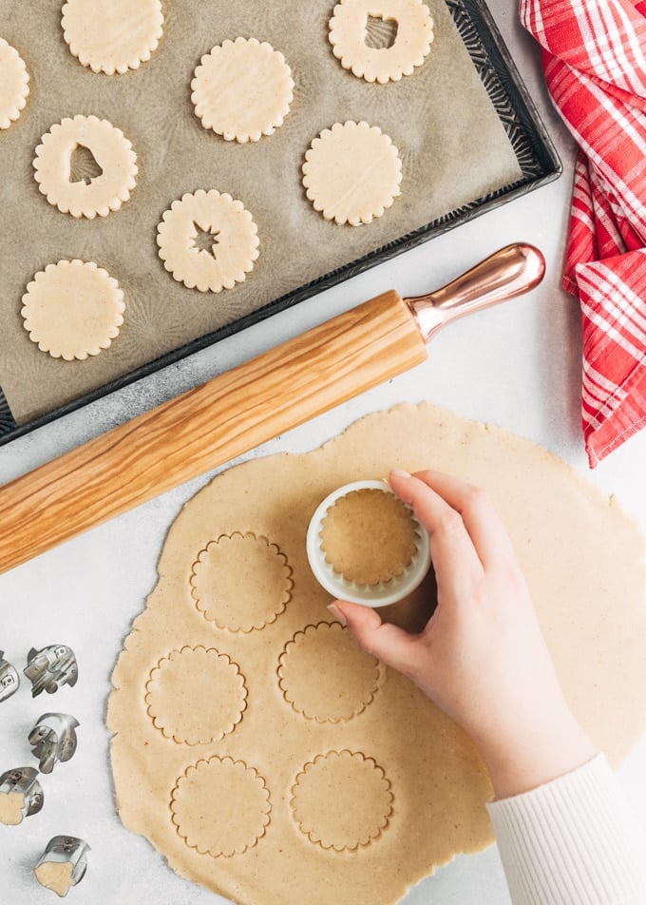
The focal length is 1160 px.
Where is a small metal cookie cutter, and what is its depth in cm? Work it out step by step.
Position in the image: (53, 740)
Endpoints: (42, 772), (63, 713)
Apparent span = √((63 - 42)² + (772 - 713)²) = 63 px
Physical span ≈ 3.2 cm
Depth = focal length · physical span / apparent span = 1160 · 3.2 / 63 = 58.9 cm
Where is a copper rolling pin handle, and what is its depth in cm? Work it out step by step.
Position in the image: (480, 287)
Endpoints: (415, 319), (542, 256)
Apparent span = √((542 - 415)² + (319 - 256)²) = 142 px
Physical span ≈ 6.9 cm
Depth = focal length · physical span / apparent span = 1160 · 6.9 / 142 = 56.4 cm
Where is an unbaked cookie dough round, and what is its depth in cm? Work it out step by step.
Position in the image: (351, 173)
Endpoints: (347, 222), (357, 123)
Apparent span = √((357 - 347)² + (222 - 123)²) = 100 px
Physical span ≈ 5.1 cm
Depth = focal length · physical span / apparent span = 1160 · 5.1 / 100 = 59.2 cm
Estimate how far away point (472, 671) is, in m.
0.552
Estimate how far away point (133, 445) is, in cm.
56.6
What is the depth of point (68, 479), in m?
0.566
